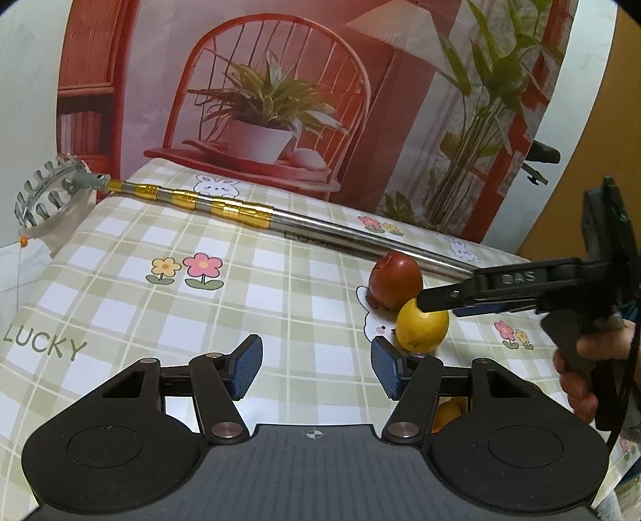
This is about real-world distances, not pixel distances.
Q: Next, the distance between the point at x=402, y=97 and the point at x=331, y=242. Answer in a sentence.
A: A string stretched from the point at x=402, y=97 to the point at x=331, y=242 would measure 40.9 cm.
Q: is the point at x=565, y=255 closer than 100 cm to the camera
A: yes
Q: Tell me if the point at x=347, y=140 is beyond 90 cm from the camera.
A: no
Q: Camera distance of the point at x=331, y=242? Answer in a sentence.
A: The range from the camera to the point at x=331, y=242 is 37.7 cm.
